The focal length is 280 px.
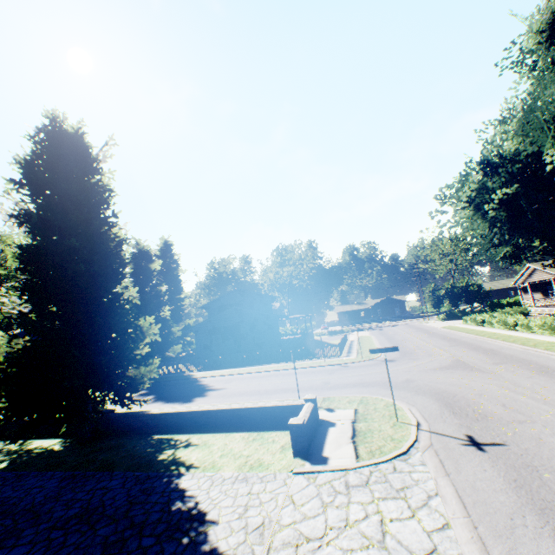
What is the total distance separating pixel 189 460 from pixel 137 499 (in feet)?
6.37

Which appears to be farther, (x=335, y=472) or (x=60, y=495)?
(x=60, y=495)

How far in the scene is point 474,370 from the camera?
1473 cm

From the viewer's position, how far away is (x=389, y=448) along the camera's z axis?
25.4ft

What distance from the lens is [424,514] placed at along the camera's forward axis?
17.2 ft

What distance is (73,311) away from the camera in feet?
37.6

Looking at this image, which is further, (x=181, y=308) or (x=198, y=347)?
(x=181, y=308)

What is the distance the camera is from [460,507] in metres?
5.30

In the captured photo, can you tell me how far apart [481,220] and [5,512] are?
3030 cm

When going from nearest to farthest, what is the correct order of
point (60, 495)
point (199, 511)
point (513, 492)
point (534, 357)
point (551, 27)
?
point (513, 492) < point (199, 511) < point (60, 495) < point (534, 357) < point (551, 27)

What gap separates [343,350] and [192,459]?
22.4 meters

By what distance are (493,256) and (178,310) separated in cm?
5238

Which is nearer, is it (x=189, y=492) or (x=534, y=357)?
(x=189, y=492)

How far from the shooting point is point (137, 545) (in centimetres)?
557

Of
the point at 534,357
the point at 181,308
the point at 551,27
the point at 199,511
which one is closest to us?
the point at 199,511

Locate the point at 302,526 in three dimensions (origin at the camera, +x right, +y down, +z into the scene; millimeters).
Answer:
(482, 4864, 5414)

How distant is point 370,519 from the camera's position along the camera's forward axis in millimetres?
5289

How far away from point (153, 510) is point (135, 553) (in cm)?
133

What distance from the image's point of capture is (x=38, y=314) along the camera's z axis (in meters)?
11.9

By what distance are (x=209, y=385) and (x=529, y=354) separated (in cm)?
2114

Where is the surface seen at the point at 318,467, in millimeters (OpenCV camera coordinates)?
(1087, 5021, 7320)

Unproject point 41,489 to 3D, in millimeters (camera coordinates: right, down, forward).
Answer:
(-7238, 6495, 8500)

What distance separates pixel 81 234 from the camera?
1290 centimetres
